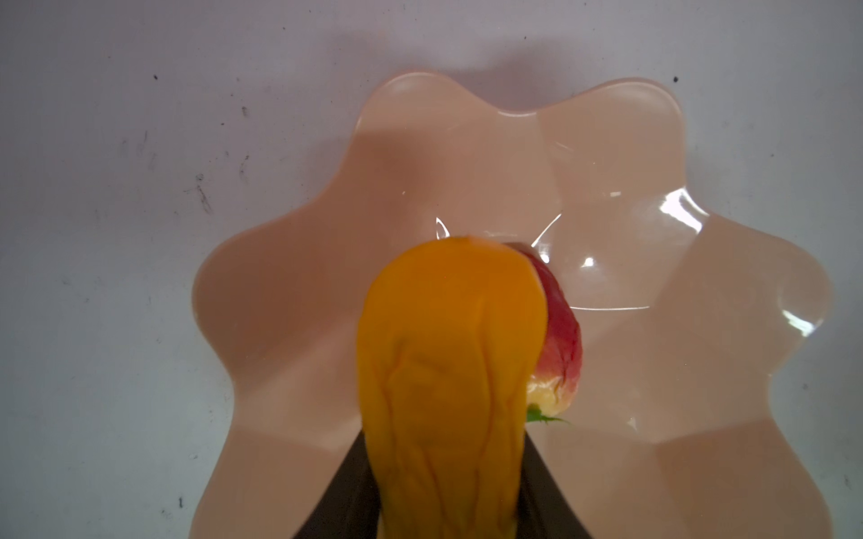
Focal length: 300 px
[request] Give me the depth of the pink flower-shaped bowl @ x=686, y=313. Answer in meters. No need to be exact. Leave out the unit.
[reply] 0.16
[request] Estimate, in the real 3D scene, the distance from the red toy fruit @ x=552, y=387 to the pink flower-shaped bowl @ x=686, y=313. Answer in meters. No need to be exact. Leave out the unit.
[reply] 0.09
